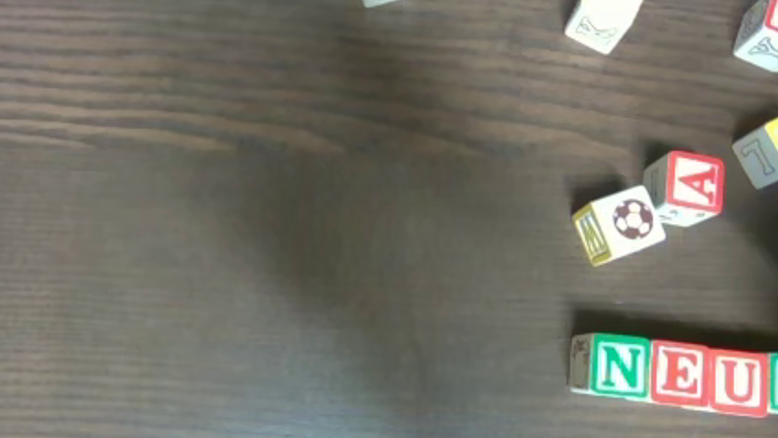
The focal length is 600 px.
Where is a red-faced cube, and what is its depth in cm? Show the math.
Location: (740, 370)
Opposite edges: (740, 352), (740, 414)
Size in pixels = 414 − 352 = 62 px
True size ≈ 3.0 cm
Depth = focal length × true size / size in pixels = 600 × 3.0 / 62 = 29.0 cm
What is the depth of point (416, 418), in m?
0.306
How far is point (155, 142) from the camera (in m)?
0.321
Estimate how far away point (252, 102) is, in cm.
32.8
